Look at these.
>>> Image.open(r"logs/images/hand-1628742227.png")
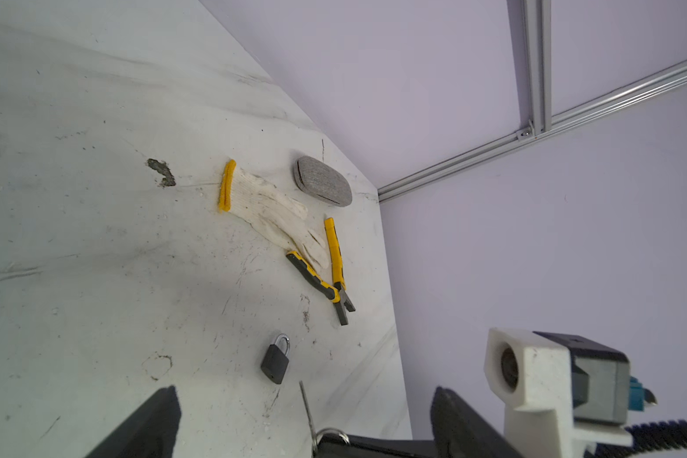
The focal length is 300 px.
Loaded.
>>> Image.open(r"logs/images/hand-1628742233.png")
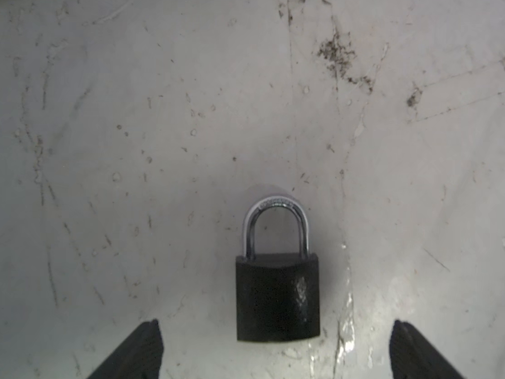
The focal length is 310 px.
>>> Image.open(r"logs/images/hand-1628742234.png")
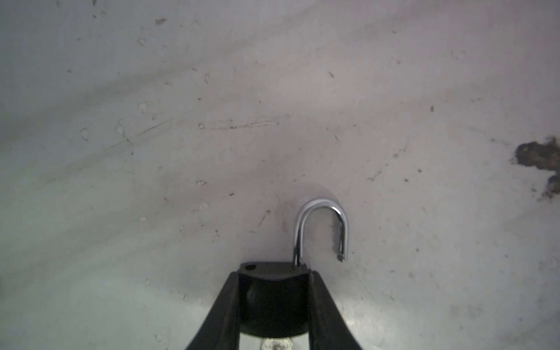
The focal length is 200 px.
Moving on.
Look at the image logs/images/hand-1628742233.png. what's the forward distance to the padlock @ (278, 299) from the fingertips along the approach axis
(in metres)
0.019 m.
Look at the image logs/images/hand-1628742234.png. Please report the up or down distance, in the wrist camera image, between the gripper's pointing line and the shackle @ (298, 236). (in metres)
0.017 m up.
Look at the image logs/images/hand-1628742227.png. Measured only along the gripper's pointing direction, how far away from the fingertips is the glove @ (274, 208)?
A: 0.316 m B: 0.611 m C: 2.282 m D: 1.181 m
A
